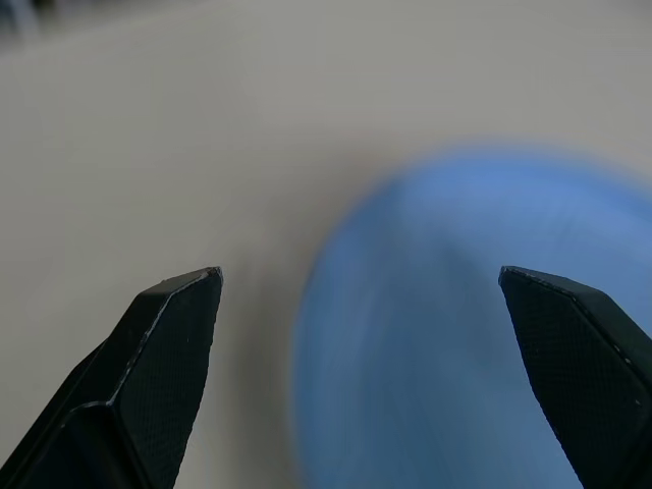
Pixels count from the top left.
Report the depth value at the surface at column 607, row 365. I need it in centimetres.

6.4

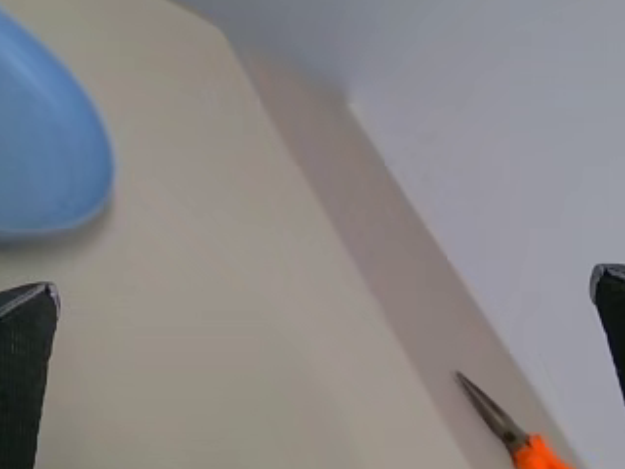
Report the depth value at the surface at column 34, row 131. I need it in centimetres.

40.2

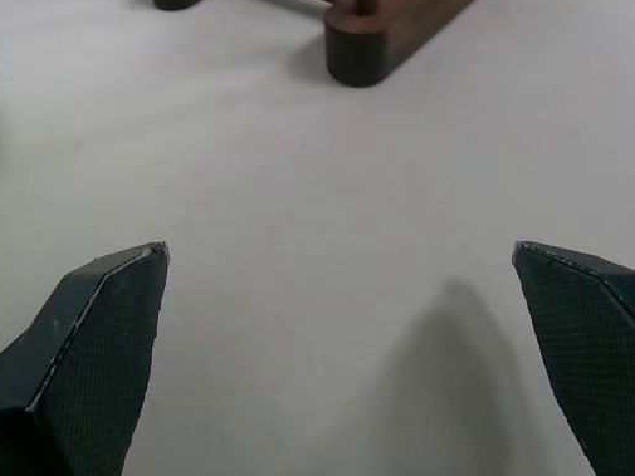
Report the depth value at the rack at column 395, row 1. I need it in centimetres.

16.7

